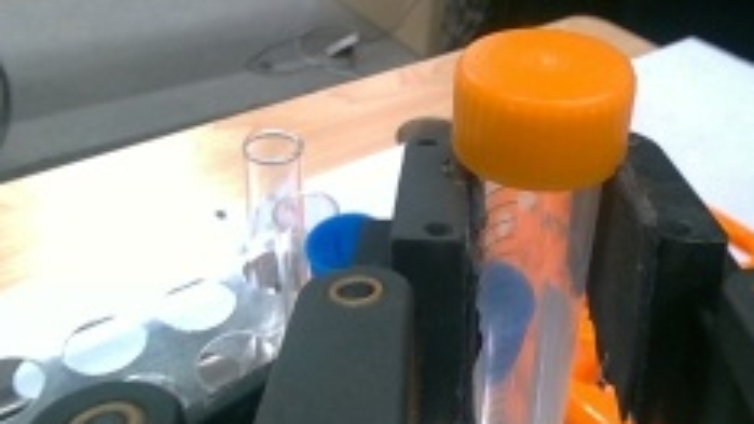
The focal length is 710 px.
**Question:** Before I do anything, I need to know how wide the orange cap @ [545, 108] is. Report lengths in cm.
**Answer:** 2.1 cm

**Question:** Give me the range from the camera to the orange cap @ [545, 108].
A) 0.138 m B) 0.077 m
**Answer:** B

